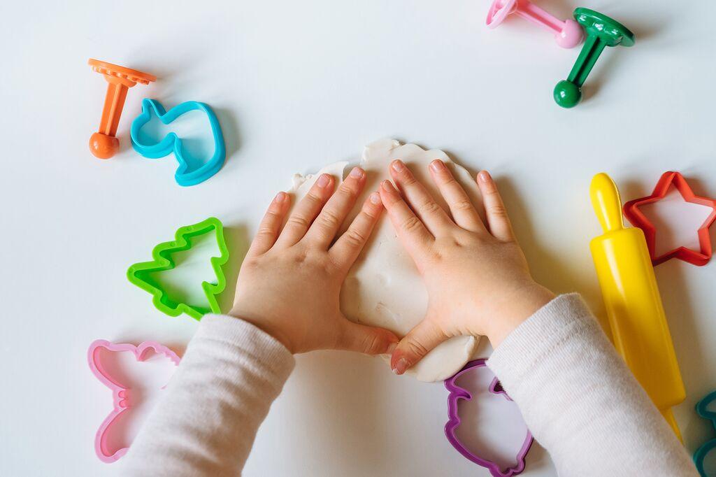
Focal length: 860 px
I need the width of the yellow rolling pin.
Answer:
3.0 cm
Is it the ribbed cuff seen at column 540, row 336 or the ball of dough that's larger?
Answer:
the ball of dough
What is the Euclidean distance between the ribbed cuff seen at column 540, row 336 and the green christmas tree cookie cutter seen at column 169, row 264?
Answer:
21.8 cm
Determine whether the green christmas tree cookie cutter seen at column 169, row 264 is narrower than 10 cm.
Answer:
yes
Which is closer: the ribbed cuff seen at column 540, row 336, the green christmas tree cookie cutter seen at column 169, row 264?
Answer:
the ribbed cuff
